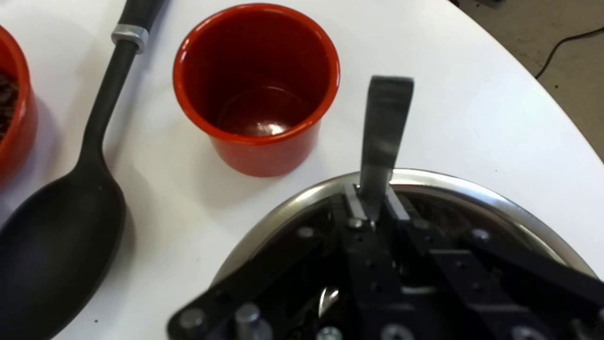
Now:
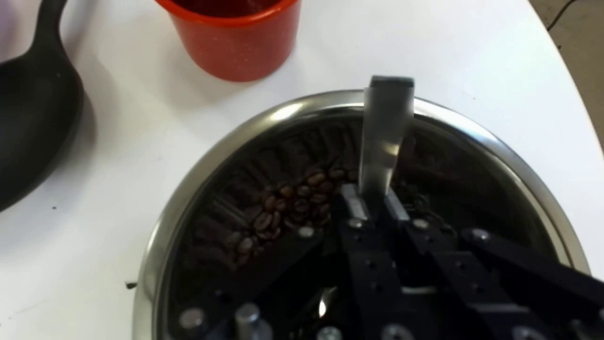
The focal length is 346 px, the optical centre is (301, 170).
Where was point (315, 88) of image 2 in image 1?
[341, 175]
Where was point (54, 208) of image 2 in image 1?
[95, 321]
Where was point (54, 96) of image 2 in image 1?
[98, 210]
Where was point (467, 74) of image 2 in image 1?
[485, 147]
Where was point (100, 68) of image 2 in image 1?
[137, 176]
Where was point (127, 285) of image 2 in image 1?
out of view
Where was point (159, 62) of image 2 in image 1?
[192, 164]
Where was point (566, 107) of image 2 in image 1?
[589, 170]
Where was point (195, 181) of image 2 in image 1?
hidden
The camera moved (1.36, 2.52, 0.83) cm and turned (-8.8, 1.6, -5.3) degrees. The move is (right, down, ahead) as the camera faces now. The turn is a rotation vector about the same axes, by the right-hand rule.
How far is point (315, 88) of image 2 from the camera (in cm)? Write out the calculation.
In image 1: (341, 175)
Lens distortion: small
Corrected for the turn = (341, 175) rotated by (8.8, -1.6, 5.3) degrees = (333, 125)
Shift in y = 125 - 88 = 37 px
Pixels from centre = 125 - 170 = -45 px
Depth = (focal length × move down - pixels from centre × move ahead) / shift = (346 × 2.52 - (-45) × 0.83) / 37 = (871.92 - (-37.35)) / 37 = 909.27 / 37 = 24.6 cm
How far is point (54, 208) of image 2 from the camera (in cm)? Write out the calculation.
In image 1: (95, 321)
Lens distortion: small
Corrected for the turn = (95, 321) rotated by (8.8, -1.6, 5.3) degrees = (82, 244)
Shift in y = 244 - 208 = 36 px
Pixels from centre = 244 - 170 = 74 px
Depth = (focal length × move down - pixels from centre × move ahead) / shift = (346 × 2.52 - 74 × 0.83) / 36 = (871.92 - 61.42) / 36 = 810.5 / 36 = 22.5 cm
